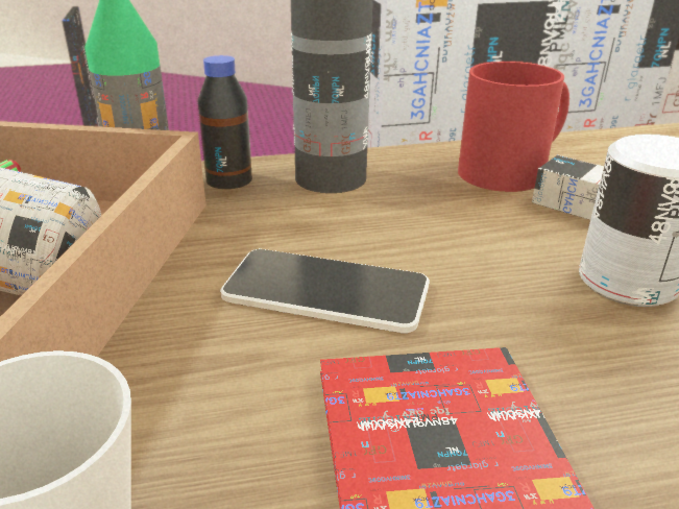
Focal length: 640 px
The can seen at [648, 218] is how far from the bottle seen at [224, 125]? Answer in a sentence.
Between the bottle seen at [224, 125] and the can seen at [648, 218], the distance is 0.382 m.
I want to know how far the phone seen at [329, 290] is from pixel [399, 277]. Answer in a sentence.
As the crow flies, the phone seen at [329, 290] to pixel [399, 277] is 0.058 m.
From the camera, how far is pixel [379, 28]? Answer in a sentence.
In camera coordinates, pixel [379, 28] has a depth of 1.311 m.
Which object, the can seen at [648, 218] or the bottle seen at [224, 125], has more distance to the camera? Answer in a sentence.
In this photo, of the can seen at [648, 218] and the bottle seen at [224, 125], the more distant one is the bottle.
Which would the camera see as farther away: pixel [511, 77] or pixel [677, 356]? Answer in a sentence.
Depth comparison of pixel [511, 77] and pixel [677, 356]: the farther is pixel [511, 77].
The phone seen at [329, 290]: less than 0.25 m from camera?
no
I need the depth offset of pixel [399, 277] relative to pixel [445, 476], please. Answer in a sentence.
In this image, pixel [399, 277] is behind pixel [445, 476] by roughly 0.168 m.
From the viewpoint of this shot, is pixel [434, 332] under 0.23 m away?
no
